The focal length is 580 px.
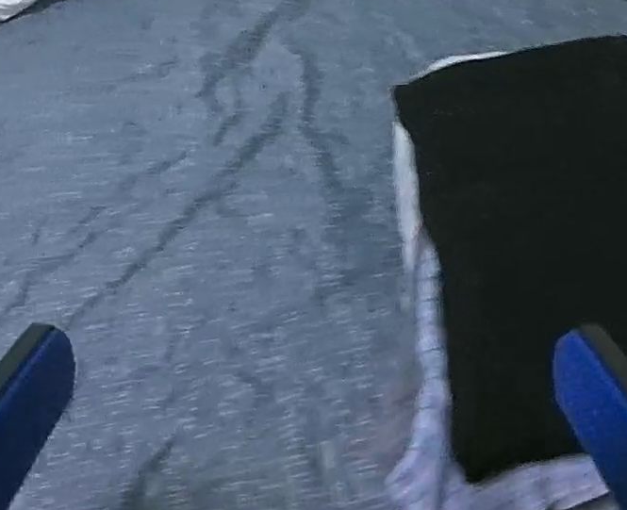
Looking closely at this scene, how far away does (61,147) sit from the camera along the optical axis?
0.665 metres

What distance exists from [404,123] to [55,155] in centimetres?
45.3

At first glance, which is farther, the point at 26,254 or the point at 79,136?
the point at 79,136

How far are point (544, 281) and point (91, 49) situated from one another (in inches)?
29.34

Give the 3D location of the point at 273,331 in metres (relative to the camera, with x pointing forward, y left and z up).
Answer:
(0.469, 0.032, -0.062)

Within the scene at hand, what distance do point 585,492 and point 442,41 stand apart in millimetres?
522

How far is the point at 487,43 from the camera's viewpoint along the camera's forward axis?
1.985 feet

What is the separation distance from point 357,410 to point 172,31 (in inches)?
23.73

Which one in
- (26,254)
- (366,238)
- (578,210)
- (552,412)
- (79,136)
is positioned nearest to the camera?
(552,412)

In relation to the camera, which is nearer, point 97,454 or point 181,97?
point 97,454

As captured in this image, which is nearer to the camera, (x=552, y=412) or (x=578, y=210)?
(x=552, y=412)

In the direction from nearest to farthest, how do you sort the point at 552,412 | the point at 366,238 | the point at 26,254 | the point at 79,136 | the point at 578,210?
the point at 552,412 < the point at 578,210 < the point at 366,238 < the point at 26,254 < the point at 79,136

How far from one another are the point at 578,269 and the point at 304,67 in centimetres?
47.5

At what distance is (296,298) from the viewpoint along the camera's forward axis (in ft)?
1.585

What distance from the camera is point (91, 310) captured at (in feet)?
1.702

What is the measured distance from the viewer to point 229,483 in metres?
0.400

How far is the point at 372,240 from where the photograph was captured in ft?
1.634

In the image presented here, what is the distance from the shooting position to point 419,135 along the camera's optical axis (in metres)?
0.402

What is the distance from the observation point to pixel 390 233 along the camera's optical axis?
0.499 meters

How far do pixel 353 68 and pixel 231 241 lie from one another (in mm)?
259

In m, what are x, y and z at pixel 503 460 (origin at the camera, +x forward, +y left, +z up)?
(0.257, -0.089, -0.101)

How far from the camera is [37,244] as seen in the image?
579 mm

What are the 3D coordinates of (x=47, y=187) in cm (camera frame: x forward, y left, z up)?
(62.9, 31.3, 7.2)
